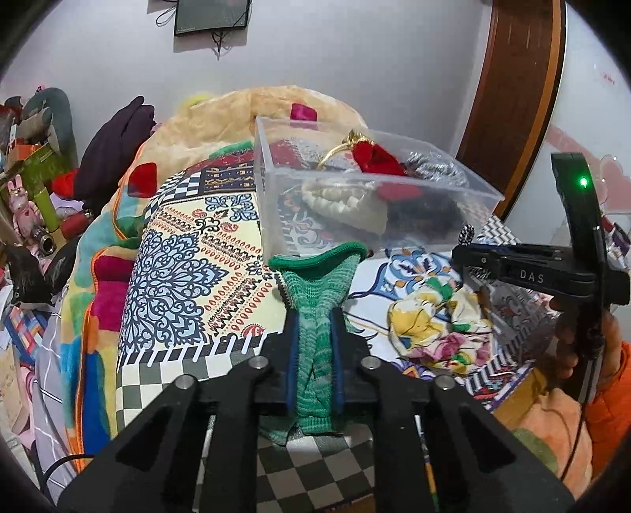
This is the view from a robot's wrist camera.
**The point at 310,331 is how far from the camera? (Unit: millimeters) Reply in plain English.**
Looks like 111 mm.

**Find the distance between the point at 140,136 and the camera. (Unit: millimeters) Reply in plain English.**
Roughly 510 mm from the viewpoint.

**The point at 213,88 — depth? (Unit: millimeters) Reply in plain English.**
Close to 1059 mm.

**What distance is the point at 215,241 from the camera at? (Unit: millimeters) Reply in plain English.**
It's 195 mm away.

